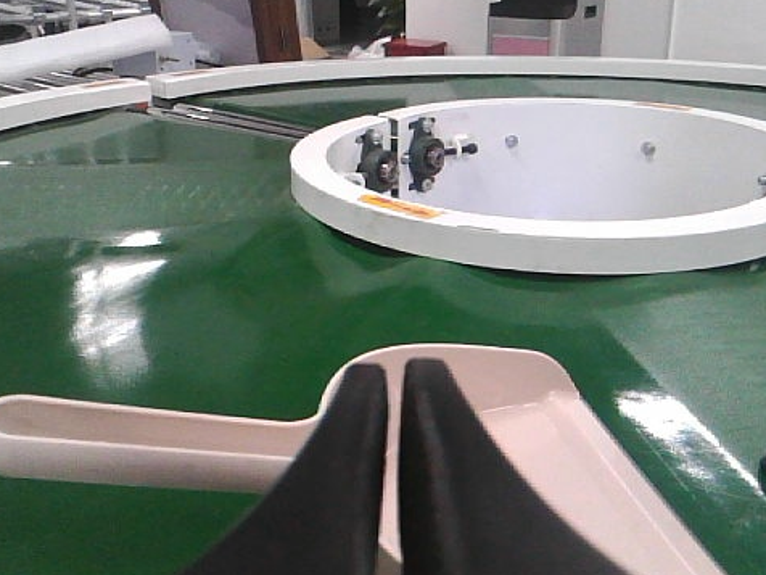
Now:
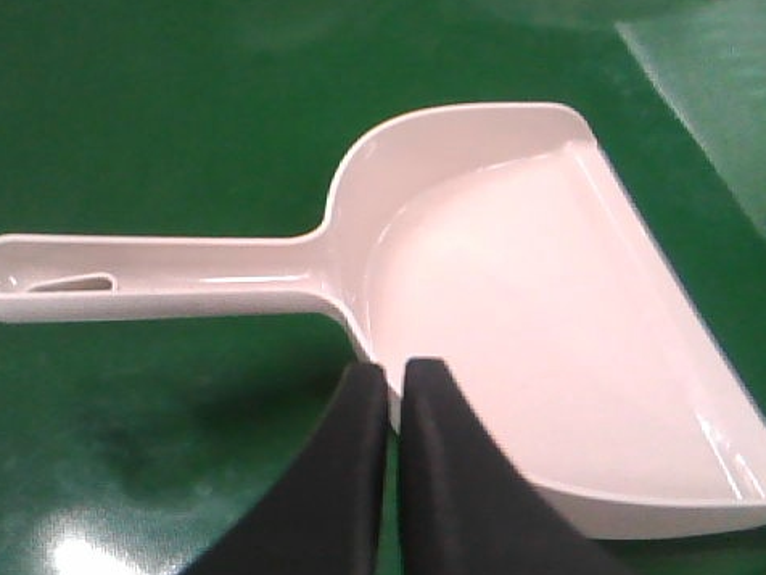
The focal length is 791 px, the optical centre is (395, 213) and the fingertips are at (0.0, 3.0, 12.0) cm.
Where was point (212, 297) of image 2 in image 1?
[208, 458]
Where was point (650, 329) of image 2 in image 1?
[650, 552]
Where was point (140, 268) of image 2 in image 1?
[140, 440]
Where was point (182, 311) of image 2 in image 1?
[176, 475]
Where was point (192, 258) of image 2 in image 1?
[189, 437]
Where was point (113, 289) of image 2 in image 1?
[112, 449]
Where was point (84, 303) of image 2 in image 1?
[83, 453]
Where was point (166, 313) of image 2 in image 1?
[160, 474]
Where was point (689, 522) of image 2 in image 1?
out of view
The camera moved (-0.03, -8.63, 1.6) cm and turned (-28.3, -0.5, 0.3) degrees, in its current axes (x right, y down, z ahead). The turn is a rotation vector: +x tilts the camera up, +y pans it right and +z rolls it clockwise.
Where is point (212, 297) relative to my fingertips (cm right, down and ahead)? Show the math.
Same point in image 1: (208, 458)
Lens distortion: small
Without the rotation = (208, 458) rotated by (28.3, 0.5, -0.3) degrees = (221, 59)
Parallax in y = 59 - 297 = -238 px
Pixels from centre = 59 - 213 = -154 px
Depth = (focal length · move down - pixels from centre · move ahead) / parallax = (791 · (-8.63) - (-154) · 1.6) / (-238) = (-6826.33 - (-246.4)) / (-238) = -6579.93 / (-238) = 27.6 cm
Right of the camera = (x - centre x) · depth / focal length = (212 - 395) · 27.6 / 791 = -6.4 cm
Down from the camera = (y - centre y) · depth / focal length = (297 - 213) · 27.6 / 791 = 2.9 cm
Offset = (right, down, depth) - fingertips = (-6.4, 2.9, 27.6) - (0.0, 3.0, 12.0) = (-6.4, -0.1, 15.6) cm
If I closed now, would that point be between the fingertips? no
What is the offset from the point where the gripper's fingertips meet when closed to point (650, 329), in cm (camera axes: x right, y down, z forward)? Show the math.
Same point in image 1: (650, 552)
Lens distortion: small
Without the rotation = (650, 552) rotated by (28.3, 0.5, -0.3) degrees = (638, 141)
Parallax in y = 141 - 329 = -188 px
Pixels from centre = 141 - 213 = -72 px
Depth = (focal length · move down - pixels from centre · move ahead) / parallax = (791 · (-8.63) - (-72) · 1.6) / (-188) = (-6826.33 - (-115.2)) / (-188) = -6711.13 / (-188) = 35.7 cm
Right of the camera = (x - centre x) · depth / focal length = (650 - 395) · 35.7 / 791 = 11.5 cm
Down from the camera = (y - centre y) · depth / focal length = (329 - 213) · 35.7 / 791 = 5.2 cm
Offset = (right, down, depth) - fingertips = (11.5, 5.2, 35.7) - (0.0, 3.0, 12.0) = (11.5, 2.2, 23.7) cm
If I closed now, would that point be between the fingertips? no
